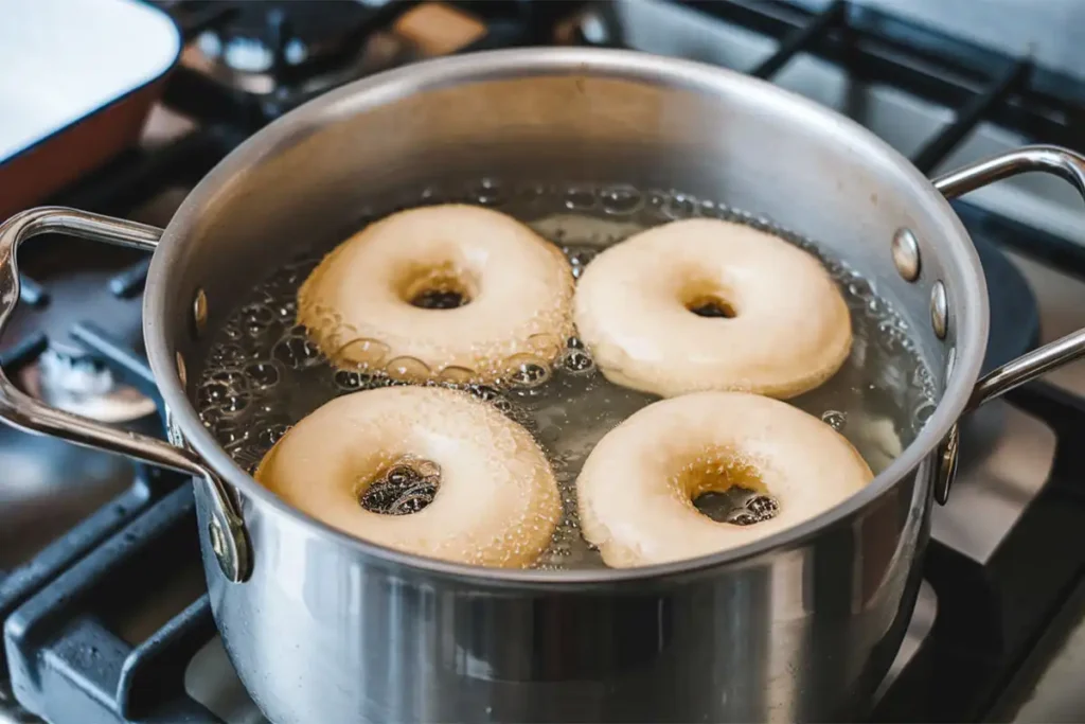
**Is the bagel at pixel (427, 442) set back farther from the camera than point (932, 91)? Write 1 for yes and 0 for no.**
0

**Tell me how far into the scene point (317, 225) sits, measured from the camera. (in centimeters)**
About 67.6 cm.

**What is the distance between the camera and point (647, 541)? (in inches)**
About 21.6 in.

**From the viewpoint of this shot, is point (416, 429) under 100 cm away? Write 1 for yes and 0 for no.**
1

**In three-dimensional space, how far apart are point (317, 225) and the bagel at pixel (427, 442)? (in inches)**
5.0 in or so.

